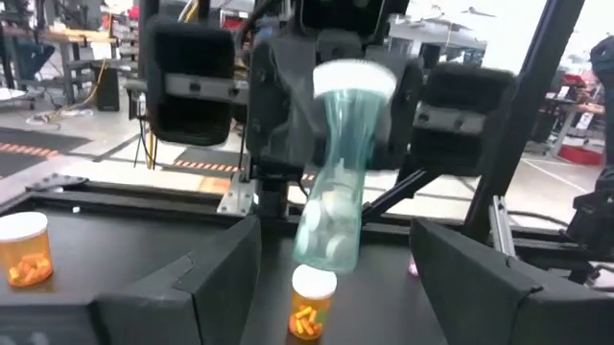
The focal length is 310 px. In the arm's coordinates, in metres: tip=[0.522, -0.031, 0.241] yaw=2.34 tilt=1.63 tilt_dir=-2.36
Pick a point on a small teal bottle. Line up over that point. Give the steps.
Small teal bottle: at (355, 82)
Going straight down, the gripper lands at: (338, 229)
Offset right in the picture ~ -0.002 m
Offset up in the picture ~ 0.011 m
Picture right, in the arm's axes = (cos(yaw), sin(yaw)) = (cos(2.34), sin(2.34)) = (-0.696, 0.718)
Picture up, in the arm's axes = (-sin(yaw), cos(yaw)) = (-0.718, -0.696)
Move = offset right * picture right + offset up * picture up = -0.002 * (-0.696, 0.718) + 0.011 * (-0.718, -0.696) = (-0.007, -0.009) m
Goal = tip + move = (0.522, -0.031) + (-0.007, -0.009) = (0.515, -0.040) m
Distance to move = sqrt((-0.007)**2 + (-0.009)**2) = 0.011 m
Lined up already (within 0.02 m)? 0.011 < 0.02, so yes
